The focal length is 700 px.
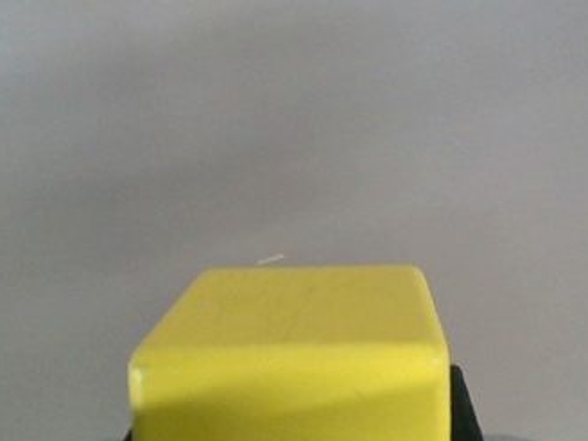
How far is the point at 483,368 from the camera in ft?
1.77

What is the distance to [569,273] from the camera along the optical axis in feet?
1.66

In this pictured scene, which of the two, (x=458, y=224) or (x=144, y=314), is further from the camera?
(x=144, y=314)

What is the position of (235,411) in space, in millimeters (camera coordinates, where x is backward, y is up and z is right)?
(-119, -31, -9)

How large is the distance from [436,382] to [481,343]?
17.20 inches

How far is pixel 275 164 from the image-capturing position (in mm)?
495

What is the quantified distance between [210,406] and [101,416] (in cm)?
49.9

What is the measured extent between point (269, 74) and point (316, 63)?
33mm

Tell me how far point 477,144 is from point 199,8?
0.697 ft

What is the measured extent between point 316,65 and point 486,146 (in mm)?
132

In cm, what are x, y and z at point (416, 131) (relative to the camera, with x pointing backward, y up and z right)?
(-47.7, 6.2, 8.6)

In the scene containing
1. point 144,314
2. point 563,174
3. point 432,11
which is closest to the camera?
point 432,11

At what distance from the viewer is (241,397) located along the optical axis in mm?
119

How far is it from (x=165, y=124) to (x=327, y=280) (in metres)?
0.36

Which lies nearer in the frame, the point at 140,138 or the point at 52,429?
the point at 140,138

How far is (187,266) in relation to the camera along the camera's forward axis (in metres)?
0.53

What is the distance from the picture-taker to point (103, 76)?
0.48 m

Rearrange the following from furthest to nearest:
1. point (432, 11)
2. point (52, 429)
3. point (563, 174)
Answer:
1. point (52, 429)
2. point (563, 174)
3. point (432, 11)

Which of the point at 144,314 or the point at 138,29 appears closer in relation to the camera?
the point at 138,29

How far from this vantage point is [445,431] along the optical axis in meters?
0.12

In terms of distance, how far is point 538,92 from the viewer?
0.46 metres

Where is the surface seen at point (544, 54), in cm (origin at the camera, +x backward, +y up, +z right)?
(-45.0, 11.2, 17.0)

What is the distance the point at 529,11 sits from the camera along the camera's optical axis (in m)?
0.44
